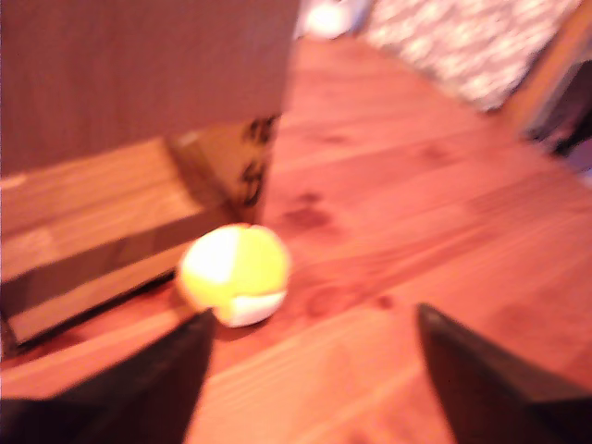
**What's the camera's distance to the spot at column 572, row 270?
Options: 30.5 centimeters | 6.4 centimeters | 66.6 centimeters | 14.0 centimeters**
30.5 centimeters

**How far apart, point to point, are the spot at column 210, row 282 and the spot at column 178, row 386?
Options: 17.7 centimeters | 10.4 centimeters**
10.4 centimeters

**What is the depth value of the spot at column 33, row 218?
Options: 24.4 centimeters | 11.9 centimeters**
24.4 centimeters

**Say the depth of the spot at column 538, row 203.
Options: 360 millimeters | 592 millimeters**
360 millimeters

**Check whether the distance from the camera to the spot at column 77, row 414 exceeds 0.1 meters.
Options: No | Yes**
No

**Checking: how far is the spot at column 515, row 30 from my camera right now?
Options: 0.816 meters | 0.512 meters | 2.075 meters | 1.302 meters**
0.512 meters

